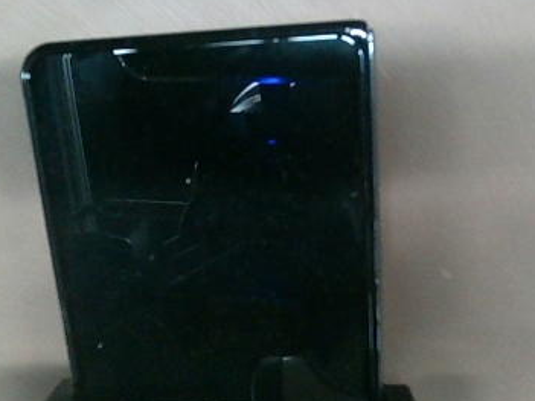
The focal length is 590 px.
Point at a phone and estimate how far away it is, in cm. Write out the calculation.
Pixel: (206, 157)
Edge pixels: (59, 296), (376, 286)
Size in pixels = sqrt((376 - 59)^2 + (296 - 286)^2) = 317 px
Physical size: about 6.7 cm
Depth = focal length * physical size / size in pixels = 590 * 6.7 / 317 = 12.5 cm
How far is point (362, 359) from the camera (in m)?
0.127
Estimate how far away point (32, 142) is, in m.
0.117
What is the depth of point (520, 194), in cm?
13.9
